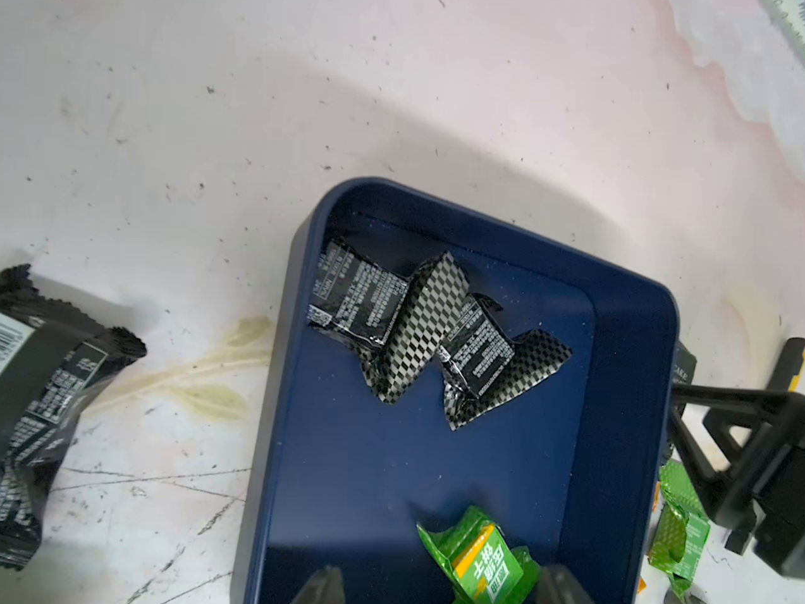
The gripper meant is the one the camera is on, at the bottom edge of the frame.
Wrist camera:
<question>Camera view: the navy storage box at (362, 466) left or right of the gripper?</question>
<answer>Left</answer>
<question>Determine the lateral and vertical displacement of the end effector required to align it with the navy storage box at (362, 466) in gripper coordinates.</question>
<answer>Left 3.8 cm, then down 5.2 cm</answer>
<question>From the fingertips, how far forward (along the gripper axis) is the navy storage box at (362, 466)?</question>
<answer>10.0 cm</answer>
